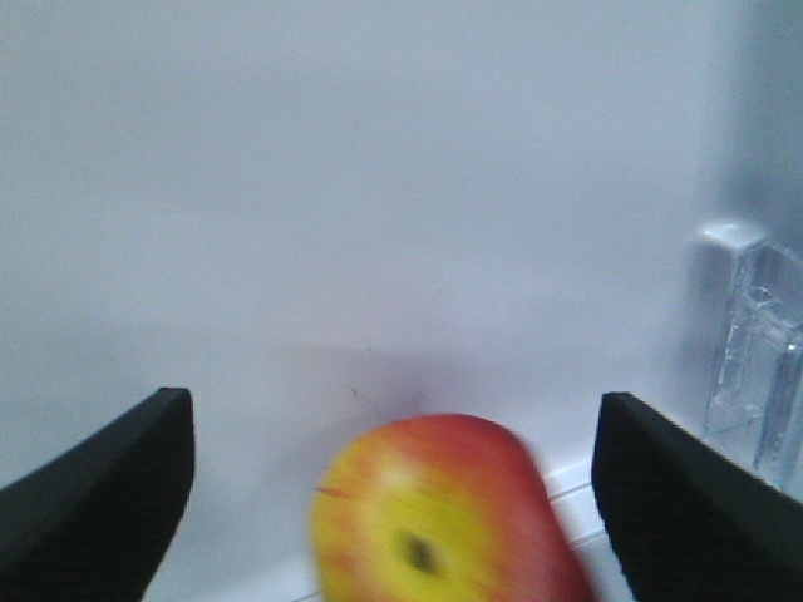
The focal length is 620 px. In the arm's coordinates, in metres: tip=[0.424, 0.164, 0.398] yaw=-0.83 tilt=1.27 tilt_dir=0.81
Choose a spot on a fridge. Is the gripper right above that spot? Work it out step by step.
Fridge: at (335, 218)
Spot straight below the gripper: (453, 571)
Offset right in the picture ≈ -0.020 m
Offset up in the picture ≈ 0.076 m
Picture right, in the arm's axes = (cos(yaw), sin(yaw)) = (cos(-0.83), sin(-0.83)) = (0.675, -0.738)
Picture up, in the arm's axes = (-sin(yaw), cos(yaw)) = (0.738, 0.675)
Move = offset right * picture right + offset up * picture up = -0.020 * (0.675, -0.738) + 0.076 * (0.738, 0.675) = (0.043, 0.066) m
Goal = tip + move = (0.424, 0.164) + (0.043, 0.066) = (0.467, 0.230) m
Length of the move = sqrt(0.043^2 + 0.066^2) = 0.079 m
Lined up (within 0.02 m)? 0.079 >= 0.02, so no
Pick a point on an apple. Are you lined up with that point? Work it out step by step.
Apple: at (433, 511)
Spot straight below the gripper: (453, 571)
Offset right in the picture ≈ -0.003 m
Offset up in the picture ≈ 0.014 m
Picture right, in the arm's axes = (cos(yaw), sin(yaw)) = (cos(-0.83), sin(-0.83)) = (0.675, -0.738)
Picture up, in the arm's axes = (-sin(yaw), cos(yaw)) = (0.738, 0.675)
Move = offset right * picture right + offset up * picture up = -0.003 * (0.675, -0.738) + 0.014 * (0.738, 0.675) = (0.008, 0.012) m
Goal = tip + move = (0.424, 0.164) + (0.008, 0.012) = (0.432, 0.176) m
Length of the move = sqrt(0.008^2 + 0.012^2) = 0.014 m
Lined up (within 0.02 m)? 0.014 < 0.02, so yes
